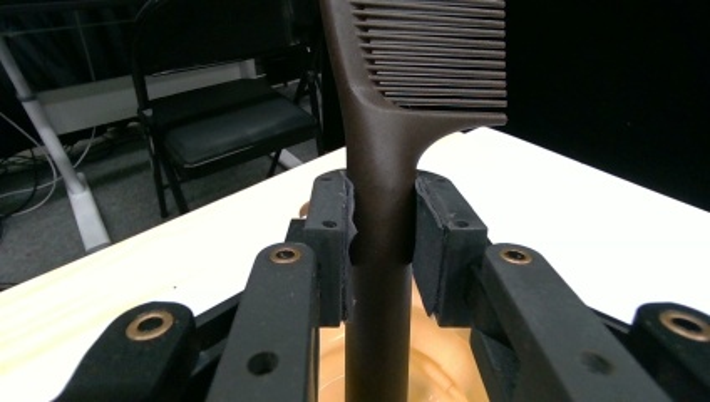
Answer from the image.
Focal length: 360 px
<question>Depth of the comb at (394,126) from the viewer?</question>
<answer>Maybe 0.097m.</answer>
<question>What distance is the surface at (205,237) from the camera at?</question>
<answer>It's roughly 0.324m from the lens.</answer>
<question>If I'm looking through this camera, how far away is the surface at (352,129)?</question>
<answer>0.100m, roughly.</answer>
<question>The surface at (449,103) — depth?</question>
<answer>Approximately 0.101m.</answer>
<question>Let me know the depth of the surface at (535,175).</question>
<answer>It's about 0.381m away.</answer>
